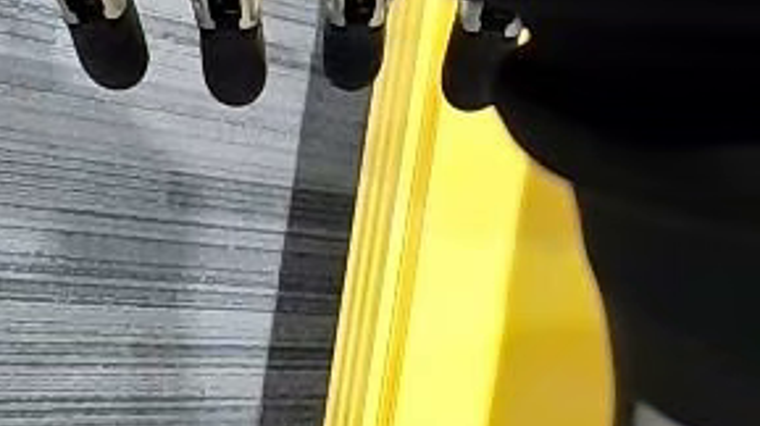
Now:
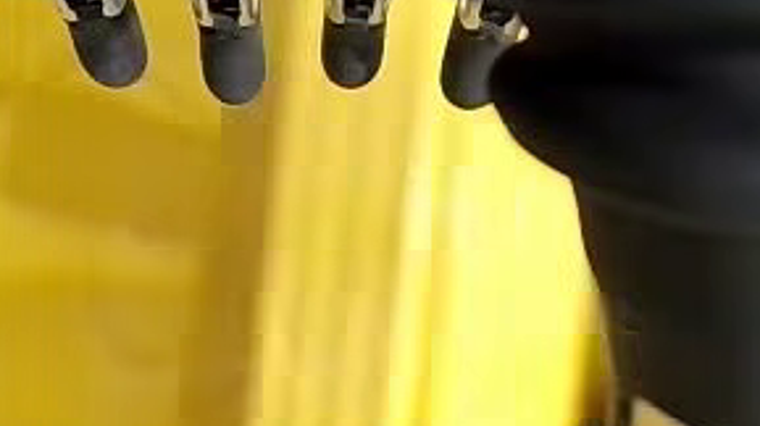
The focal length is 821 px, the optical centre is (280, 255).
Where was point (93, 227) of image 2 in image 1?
hidden
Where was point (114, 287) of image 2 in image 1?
hidden
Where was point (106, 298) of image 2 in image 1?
hidden
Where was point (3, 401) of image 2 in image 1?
out of view
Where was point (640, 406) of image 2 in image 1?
on the gripper
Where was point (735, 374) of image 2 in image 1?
on the gripper
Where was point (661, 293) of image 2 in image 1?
on the gripper
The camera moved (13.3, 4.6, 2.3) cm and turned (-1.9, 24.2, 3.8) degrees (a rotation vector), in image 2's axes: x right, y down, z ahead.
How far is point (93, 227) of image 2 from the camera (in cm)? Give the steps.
In image 1: hidden, so can't triangulate
Estimated depth ≈ 62.4 cm
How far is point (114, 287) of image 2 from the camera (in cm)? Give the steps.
In image 1: hidden, so can't triangulate
Estimated depth ≈ 64.4 cm
